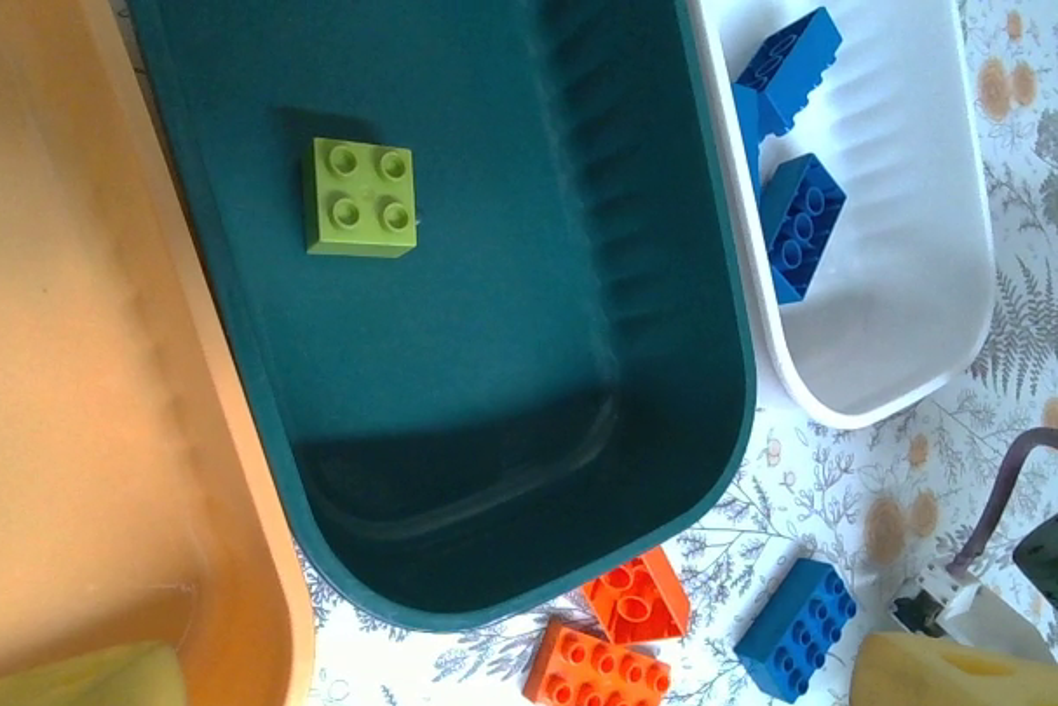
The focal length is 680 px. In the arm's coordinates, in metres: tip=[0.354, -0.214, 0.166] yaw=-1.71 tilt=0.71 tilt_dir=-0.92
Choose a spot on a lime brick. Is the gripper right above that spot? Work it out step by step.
Lime brick: at (358, 183)
Spot straight below the gripper: (342, 573)
Offset right in the picture ≈ 0.018 m
Offset up in the picture ≈ 0.112 m
Picture right, in the arm's axes = (cos(yaw), sin(yaw)) = (cos(-1.71), sin(-1.71)) = (-0.139, -0.990)
Picture up, in the arm's axes = (-sin(yaw), cos(yaw)) = (0.990, -0.139)
Move = offset right × picture right + offset up × picture up = 0.018 × (-0.139, -0.990) + 0.112 × (0.990, -0.139) = (0.108, -0.033) m
Target = tip + move = (0.354, -0.214) + (0.108, -0.033) = (0.462, -0.247) m
Distance to move = √(0.108² + (-0.033)²) = 0.113 m
Lined up (within 0.02 m)? 0.113 ≥ 0.02, so no
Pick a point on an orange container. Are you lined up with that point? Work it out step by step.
Orange container: at (110, 506)
Spot straight below the gripper: (342, 573)
Offset right in the picture ≈ -0.049 m
Offset up in the picture ≈ 0.014 m
Picture right, in the arm's axes = (cos(yaw), sin(yaw)) = (cos(-1.71), sin(-1.71)) = (-0.139, -0.990)
Picture up, in the arm's axes = (-sin(yaw), cos(yaw)) = (0.990, -0.139)
Move = offset right × picture right + offset up × picture up = -0.049 × (-0.139, -0.990) + 0.014 × (0.990, -0.139) = (0.021, 0.047) m
Target = tip + move = (0.354, -0.214) + (0.021, 0.047) = (0.375, -0.167) m
Distance to move = √(0.021² + 0.047²) = 0.051 m
Lined up (within 0.02 m)? 0.051 ≥ 0.02, so no
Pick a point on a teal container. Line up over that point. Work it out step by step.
Teal container: at (497, 408)
Spot straight below the gripper: (342, 573)
Offset right in the picture ≈ 0.078 m
Offset up in the picture ≈ 0.043 m
Picture right, in the arm's axes = (cos(yaw), sin(yaw)) = (cos(-1.71), sin(-1.71)) = (-0.139, -0.990)
Picture up, in the arm's axes = (-sin(yaw), cos(yaw)) = (0.990, -0.139)
Move = offset right × picture right + offset up × picture up = 0.078 × (-0.139, -0.990) + 0.043 × (0.990, -0.139) = (0.032, -0.083) m
Target = tip + move = (0.354, -0.214) + (0.032, -0.083) = (0.386, -0.297) m
Distance to move = √(0.032² + (-0.083)²) = 0.089 m
Lined up already (within 0.02 m)? 0.089 ≥ 0.02, so no
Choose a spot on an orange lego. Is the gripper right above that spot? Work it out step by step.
Orange lego: at (642, 605)
Spot straight below the gripper: (342, 573)
Offset right in the picture ≈ 0.133 m
Offset up in the picture ≈ -0.036 m
Picture right, in the arm's axes = (cos(yaw), sin(yaw)) = (cos(-1.71), sin(-1.71)) = (-0.139, -0.990)
Picture up, in the arm's axes = (-sin(yaw), cos(yaw)) = (0.990, -0.139)
Move = offset right × picture right + offset up × picture up = 0.133 × (-0.139, -0.990) + (-0.036) × (0.990, -0.139) = (-0.054, -0.127) m
Target = tip + move = (0.354, -0.214) + (-0.054, -0.127) = (0.300, -0.341) m
Distance to move = √((-0.054)² + (-0.127)²) = 0.138 m
Lined up (within 0.02 m)? 0.138 ≥ 0.02, so no
